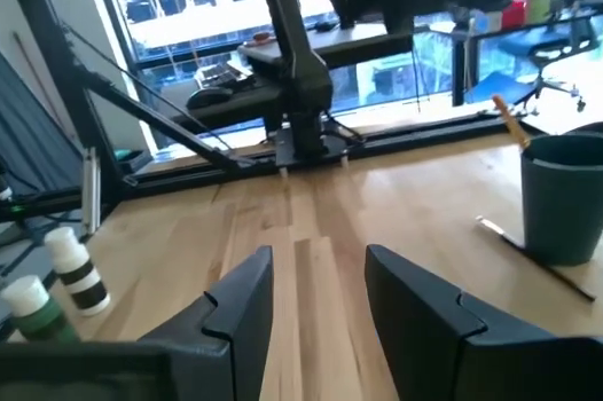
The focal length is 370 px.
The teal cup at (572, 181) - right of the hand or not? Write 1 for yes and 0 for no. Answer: 1
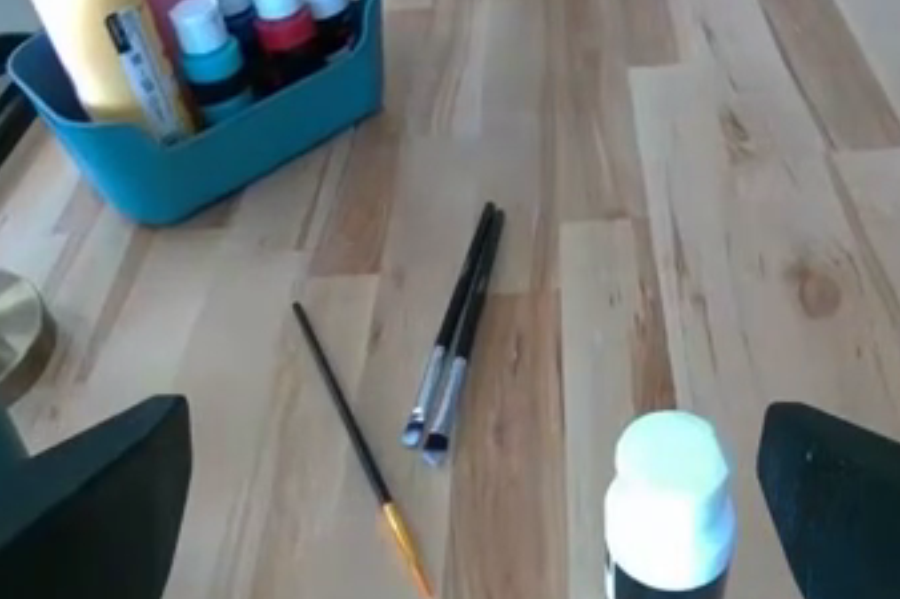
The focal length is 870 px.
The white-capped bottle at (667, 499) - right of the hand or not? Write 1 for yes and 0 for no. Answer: 1
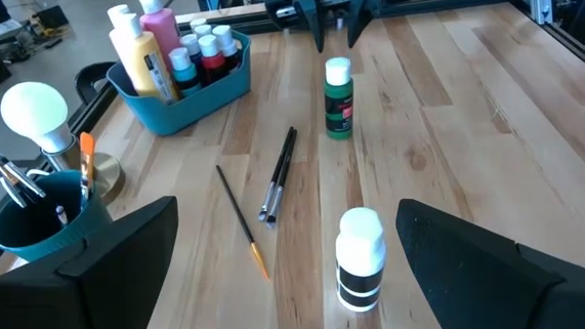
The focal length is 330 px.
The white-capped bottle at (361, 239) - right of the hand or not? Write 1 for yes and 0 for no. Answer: 1
